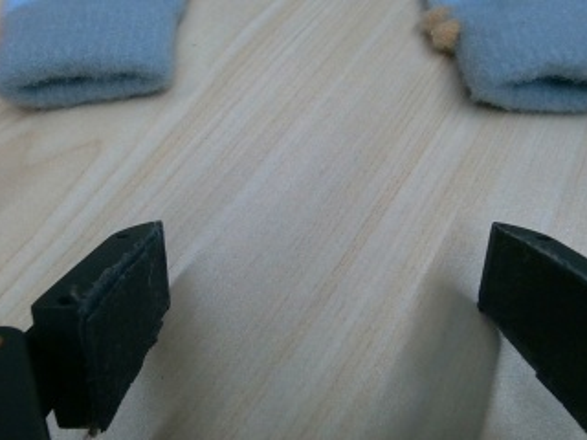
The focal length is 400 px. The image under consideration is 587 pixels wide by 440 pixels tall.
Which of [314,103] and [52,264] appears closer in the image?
[52,264]

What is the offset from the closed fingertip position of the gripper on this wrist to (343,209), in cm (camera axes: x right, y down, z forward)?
(0.6, -1.0, 0.3)

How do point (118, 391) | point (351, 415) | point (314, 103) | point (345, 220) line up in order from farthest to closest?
point (314, 103) → point (345, 220) → point (351, 415) → point (118, 391)

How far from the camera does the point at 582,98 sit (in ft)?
0.421

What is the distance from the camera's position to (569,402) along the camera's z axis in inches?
2.72

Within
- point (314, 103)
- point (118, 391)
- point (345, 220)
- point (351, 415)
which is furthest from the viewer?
point (314, 103)

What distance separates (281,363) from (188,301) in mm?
29

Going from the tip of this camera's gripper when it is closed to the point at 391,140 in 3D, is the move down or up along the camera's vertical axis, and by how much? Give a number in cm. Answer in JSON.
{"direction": "up", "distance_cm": 3.3}

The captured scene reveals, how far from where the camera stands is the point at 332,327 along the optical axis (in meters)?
0.101

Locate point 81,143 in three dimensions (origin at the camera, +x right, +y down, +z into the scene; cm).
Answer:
(-6.8, -2.4, 12.7)

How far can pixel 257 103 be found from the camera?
5.34 inches

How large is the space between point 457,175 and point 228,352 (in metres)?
0.085

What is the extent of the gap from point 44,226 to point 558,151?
159 millimetres

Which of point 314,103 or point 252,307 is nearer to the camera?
point 252,307

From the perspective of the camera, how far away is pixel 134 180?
0.121 m

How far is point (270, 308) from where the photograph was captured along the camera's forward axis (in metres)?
0.103

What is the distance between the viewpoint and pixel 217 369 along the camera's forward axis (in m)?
0.096

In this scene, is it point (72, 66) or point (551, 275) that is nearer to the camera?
point (551, 275)

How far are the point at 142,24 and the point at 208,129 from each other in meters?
0.042

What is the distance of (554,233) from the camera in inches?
4.50

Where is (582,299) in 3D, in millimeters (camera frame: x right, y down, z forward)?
(48, 13, 66)

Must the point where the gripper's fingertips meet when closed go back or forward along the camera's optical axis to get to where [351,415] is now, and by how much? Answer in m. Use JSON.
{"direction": "back", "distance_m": 0.022}

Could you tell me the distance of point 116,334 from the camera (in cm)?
6.7

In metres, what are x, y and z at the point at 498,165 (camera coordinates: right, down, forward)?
(0.064, -0.017, 0.125)

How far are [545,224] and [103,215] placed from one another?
0.421 feet

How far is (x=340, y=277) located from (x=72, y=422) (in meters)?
0.067

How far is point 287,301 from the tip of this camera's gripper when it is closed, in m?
0.020
